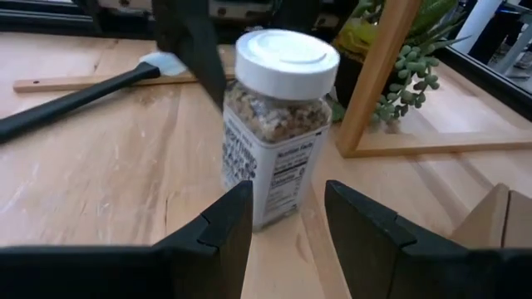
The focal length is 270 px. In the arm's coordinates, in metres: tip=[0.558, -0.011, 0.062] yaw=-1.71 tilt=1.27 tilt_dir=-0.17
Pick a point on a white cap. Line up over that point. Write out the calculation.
White cap: at (287, 61)
Where the gripper would land: (272, 274)
Offset right in the image ≈ -0.006 m (as if seen from straight overhead; perspective puts the point's pixel right of the landing spot)
Offset up in the image ≈ 0.036 m
Image right, in the arm's axes = (cos(yaw), sin(yaw)) = (cos(-1.71), sin(-1.71)) = (-0.139, -0.990)
Image up, in the arm's axes = (-sin(yaw), cos(yaw)) = (0.990, -0.139)
Move = offset right · image right + offset up · image up = -0.006 · (-0.139, -0.990) + 0.036 · (0.990, -0.139) = (0.036, 0.001) m
New position = tip + move = (0.558, -0.011) + (0.036, 0.001) = (0.594, -0.010) m
Length of the move = √(0.036² + 0.001²) = 0.036 m
Lined up before moving (within 0.02 m)? 0.036 ≥ 0.02, so no
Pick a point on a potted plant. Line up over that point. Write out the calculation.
Potted plant: at (357, 41)
Where the gripper would land: (272, 274)
Offset right in the image ≈ 0.068 m
Offset up in the image ≈ 0.168 m
Image right, in the arm's axes = (cos(yaw), sin(yaw)) = (cos(-1.71), sin(-1.71)) = (-0.139, -0.990)
Image up, in the arm's axes = (-sin(yaw), cos(yaw)) = (0.990, -0.139)
Move = offset right · image right + offset up · image up = 0.068 · (-0.139, -0.990) + 0.168 · (0.990, -0.139) = (0.157, -0.091) m
New position = tip + move = (0.558, -0.011) + (0.157, -0.091) = (0.715, -0.102) m
Length of the move = √(0.157² + (-0.091)²) = 0.181 m
Lined up before moving (within 0.02 m)? 0.181 ≥ 0.02, so no
